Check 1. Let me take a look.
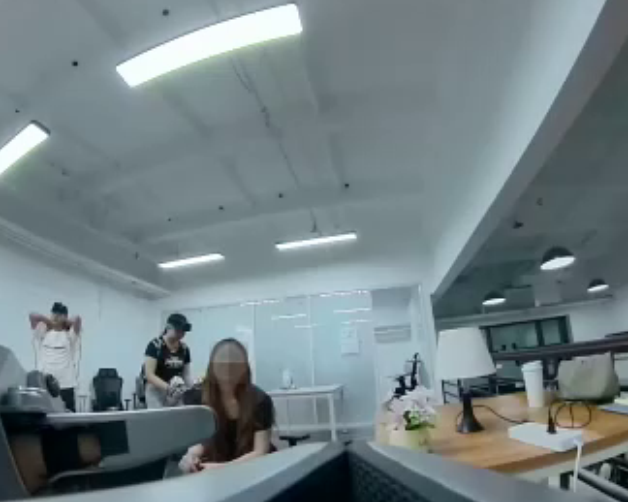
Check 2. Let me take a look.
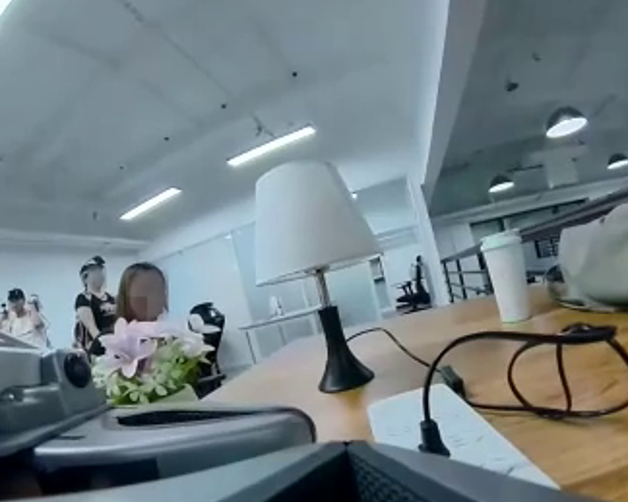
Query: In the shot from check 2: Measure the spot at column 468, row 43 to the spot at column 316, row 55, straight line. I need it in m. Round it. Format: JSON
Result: {"result_m": 2.3}
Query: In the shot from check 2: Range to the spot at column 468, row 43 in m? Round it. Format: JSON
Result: {"result_m": 1.4}
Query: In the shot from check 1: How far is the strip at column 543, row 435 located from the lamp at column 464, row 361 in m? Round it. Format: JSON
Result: {"result_m": 0.3}
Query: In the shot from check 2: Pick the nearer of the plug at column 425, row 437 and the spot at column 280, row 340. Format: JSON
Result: {"result": "plug at column 425, row 437"}
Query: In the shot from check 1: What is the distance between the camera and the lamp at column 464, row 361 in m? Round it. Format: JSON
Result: {"result_m": 0.8}
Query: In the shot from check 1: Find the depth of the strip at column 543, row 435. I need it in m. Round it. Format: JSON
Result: {"result_m": 0.5}
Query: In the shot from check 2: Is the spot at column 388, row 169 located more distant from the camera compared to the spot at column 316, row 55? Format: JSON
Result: {"result": true}
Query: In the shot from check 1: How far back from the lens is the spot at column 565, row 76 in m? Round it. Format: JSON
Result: {"result_m": 1.0}
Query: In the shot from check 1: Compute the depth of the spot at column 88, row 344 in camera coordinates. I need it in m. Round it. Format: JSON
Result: {"result_m": 4.3}
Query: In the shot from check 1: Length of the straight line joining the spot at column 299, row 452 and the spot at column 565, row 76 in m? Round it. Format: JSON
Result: {"result_m": 1.7}
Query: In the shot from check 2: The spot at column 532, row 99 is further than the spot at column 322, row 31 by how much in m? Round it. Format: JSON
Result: {"result_m": 0.7}
